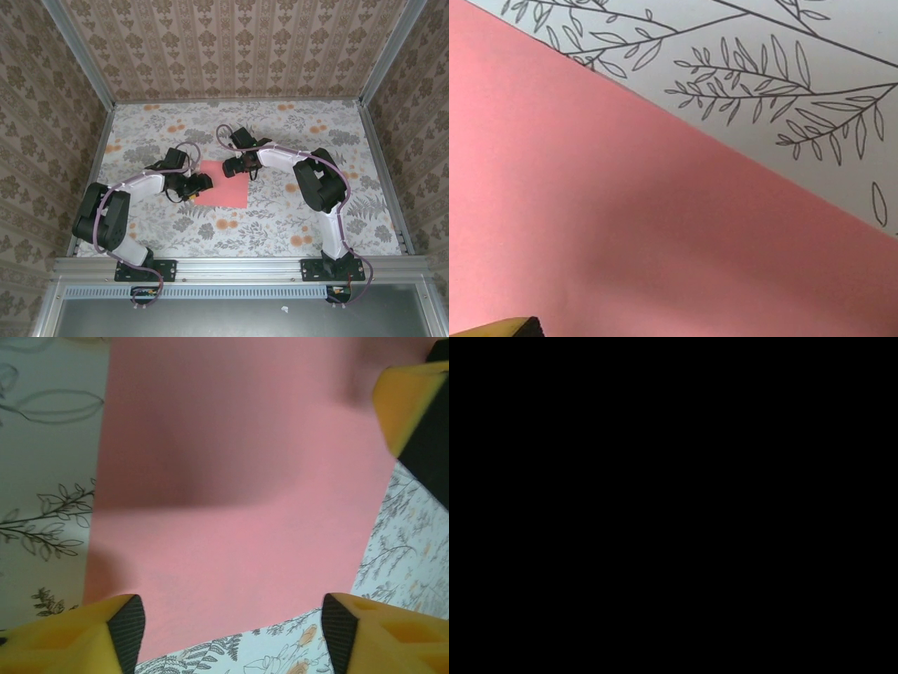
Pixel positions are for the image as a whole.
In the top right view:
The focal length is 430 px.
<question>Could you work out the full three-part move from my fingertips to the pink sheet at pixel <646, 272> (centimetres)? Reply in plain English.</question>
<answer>To bring the fingertips to the pink sheet at pixel <646, 272>, the gripper must move 2.0 cm to the left, 0.7 cm up and 1.2 cm forward.</answer>
